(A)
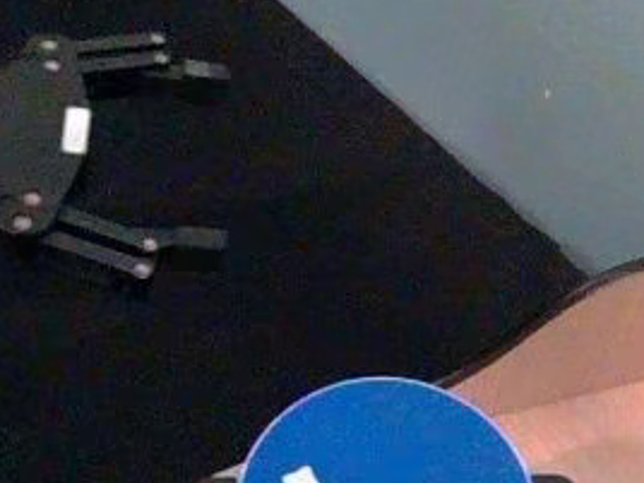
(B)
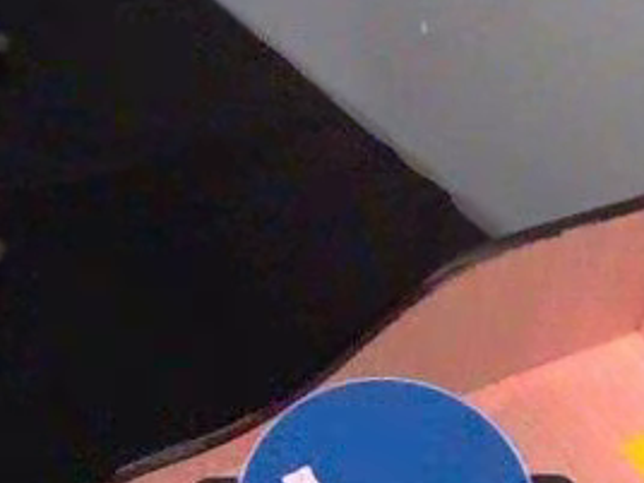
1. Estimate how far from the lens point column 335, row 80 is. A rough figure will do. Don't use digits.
Five hundred sixty-two millimetres
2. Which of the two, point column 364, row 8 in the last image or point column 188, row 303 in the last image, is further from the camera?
Point column 364, row 8 in the last image
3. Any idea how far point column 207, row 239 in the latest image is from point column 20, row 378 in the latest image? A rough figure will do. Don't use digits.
One hundred fifteen millimetres
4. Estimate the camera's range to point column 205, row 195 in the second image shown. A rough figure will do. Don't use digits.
Four hundred eighty-four millimetres
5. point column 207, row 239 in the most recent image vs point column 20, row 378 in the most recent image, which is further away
Point column 207, row 239 in the most recent image
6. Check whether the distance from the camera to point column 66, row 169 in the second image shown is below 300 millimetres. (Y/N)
N
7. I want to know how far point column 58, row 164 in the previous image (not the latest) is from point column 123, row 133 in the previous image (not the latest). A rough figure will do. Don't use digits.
Two hundred seventy-eight millimetres
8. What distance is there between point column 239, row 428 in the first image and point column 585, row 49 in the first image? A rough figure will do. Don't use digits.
Two hundred sixty-eight millimetres
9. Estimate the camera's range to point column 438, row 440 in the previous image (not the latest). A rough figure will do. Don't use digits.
One hundred fifty-three millimetres
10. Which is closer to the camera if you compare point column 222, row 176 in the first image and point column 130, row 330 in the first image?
Point column 130, row 330 in the first image
